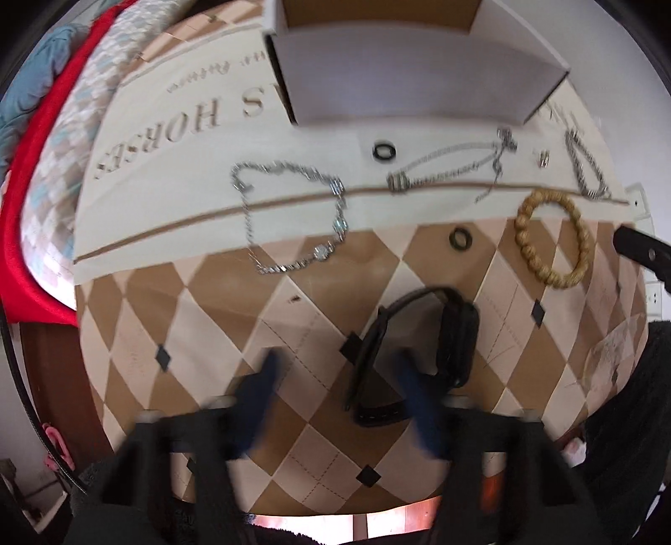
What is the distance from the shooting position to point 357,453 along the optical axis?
12.6 cm

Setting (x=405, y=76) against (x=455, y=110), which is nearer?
(x=405, y=76)

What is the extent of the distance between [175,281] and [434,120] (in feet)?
0.640

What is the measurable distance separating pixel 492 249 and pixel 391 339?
0.080m

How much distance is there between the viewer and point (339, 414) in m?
0.128

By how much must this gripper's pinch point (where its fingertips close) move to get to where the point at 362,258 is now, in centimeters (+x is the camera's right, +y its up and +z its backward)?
(1.4, 4.8, -0.2)

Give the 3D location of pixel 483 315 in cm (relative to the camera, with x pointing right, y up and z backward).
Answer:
(8.3, -1.7, -12.8)

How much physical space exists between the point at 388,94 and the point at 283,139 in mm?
69

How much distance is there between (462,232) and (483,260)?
0.020m

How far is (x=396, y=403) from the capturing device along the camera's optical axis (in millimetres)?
121

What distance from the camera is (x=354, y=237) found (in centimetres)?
13.3

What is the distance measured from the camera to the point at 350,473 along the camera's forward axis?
125mm

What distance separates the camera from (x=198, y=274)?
13.5 cm

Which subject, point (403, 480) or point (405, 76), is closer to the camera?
point (405, 76)

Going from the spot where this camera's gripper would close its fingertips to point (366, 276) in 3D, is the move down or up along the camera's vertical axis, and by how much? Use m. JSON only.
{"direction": "up", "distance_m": 0.039}

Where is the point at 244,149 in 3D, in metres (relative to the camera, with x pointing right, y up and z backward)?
(-0.059, 0.086, -0.139)

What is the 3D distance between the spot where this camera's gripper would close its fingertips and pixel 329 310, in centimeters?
2.2

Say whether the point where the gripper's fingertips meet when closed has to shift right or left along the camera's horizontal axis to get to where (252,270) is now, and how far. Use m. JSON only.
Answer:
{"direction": "left", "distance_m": 0.045}

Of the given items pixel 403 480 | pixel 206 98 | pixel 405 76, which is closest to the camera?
pixel 405 76

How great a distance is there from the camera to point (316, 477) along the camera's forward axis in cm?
12.5

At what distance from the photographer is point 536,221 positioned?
5.12 inches

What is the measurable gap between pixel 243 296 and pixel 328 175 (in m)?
0.082

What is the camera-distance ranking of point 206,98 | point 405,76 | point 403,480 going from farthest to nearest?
point 206,98
point 403,480
point 405,76

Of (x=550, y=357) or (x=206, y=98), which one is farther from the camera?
(x=206, y=98)

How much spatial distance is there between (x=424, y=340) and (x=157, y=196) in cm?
19.3

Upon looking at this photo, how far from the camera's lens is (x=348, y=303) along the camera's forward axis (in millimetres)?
131

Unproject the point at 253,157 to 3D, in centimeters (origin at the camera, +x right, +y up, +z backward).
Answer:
(-5.1, 7.8, -13.8)
